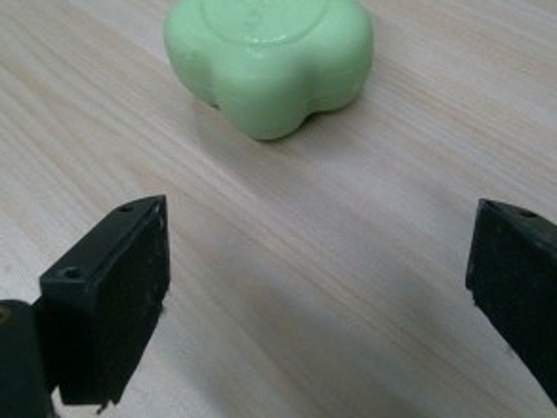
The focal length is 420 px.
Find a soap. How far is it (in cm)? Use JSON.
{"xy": [271, 41], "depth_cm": 11.5}
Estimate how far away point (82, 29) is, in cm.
17.1
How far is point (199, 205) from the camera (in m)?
0.138
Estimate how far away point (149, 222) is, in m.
0.081
